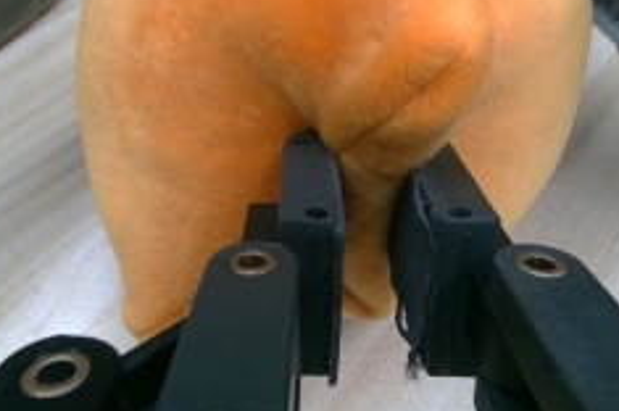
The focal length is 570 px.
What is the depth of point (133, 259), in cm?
12.9
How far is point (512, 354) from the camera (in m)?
0.065
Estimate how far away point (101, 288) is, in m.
0.165
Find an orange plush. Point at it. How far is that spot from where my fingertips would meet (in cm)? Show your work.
Where the fingertips would meet: pixel (365, 180), depth: about 11.2 cm
Orange plush: pixel (322, 30), depth: about 8.9 cm
Forward = object depth - fingertip depth = 8.9 - 11.2 = -2.3 cm
Right of the fingertips: about -0.9 cm
Down from the fingertips: about -2.5 cm
Total distance = sqrt(forward^2 + right^2 + down^2) = sqrt((-2.3)^2 + (-0.9)^2 + (-2.5)^2) = 3.5 cm
